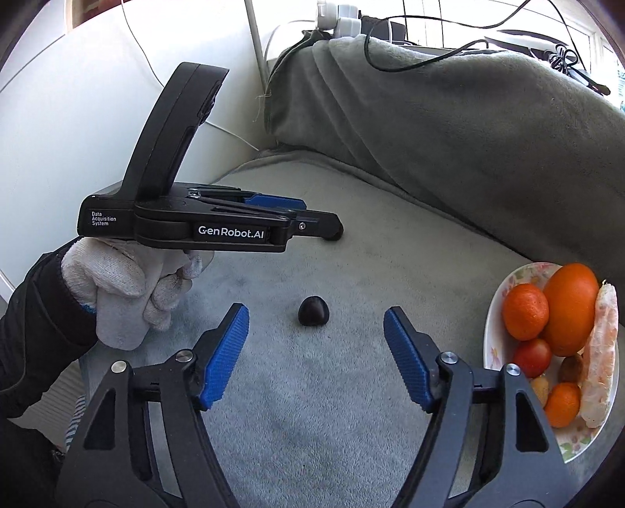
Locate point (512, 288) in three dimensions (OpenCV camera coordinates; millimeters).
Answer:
(146, 30, 131)

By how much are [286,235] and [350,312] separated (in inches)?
3.72

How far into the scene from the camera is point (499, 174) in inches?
6.63

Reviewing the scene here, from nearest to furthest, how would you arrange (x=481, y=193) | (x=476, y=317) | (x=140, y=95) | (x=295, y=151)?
(x=476, y=317) < (x=481, y=193) < (x=140, y=95) < (x=295, y=151)

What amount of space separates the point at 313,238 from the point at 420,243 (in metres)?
0.113

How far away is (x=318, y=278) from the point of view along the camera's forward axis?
0.218 m

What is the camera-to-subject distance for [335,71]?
243mm

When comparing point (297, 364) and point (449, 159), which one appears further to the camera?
point (449, 159)

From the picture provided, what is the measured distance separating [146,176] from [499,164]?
0.869ft

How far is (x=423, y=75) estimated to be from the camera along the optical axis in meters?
0.155

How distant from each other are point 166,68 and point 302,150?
27.8 cm

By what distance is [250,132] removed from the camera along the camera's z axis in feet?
1.326

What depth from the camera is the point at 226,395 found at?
0.478 feet

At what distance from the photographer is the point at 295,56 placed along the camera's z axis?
0.275m

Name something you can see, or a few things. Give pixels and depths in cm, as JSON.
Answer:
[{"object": "white floral plate", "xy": [493, 312], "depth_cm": 13.1}]

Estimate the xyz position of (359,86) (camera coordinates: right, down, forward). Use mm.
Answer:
(52, -184, 229)

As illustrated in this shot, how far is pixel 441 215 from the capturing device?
9.95 inches

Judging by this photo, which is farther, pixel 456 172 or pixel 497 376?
pixel 456 172
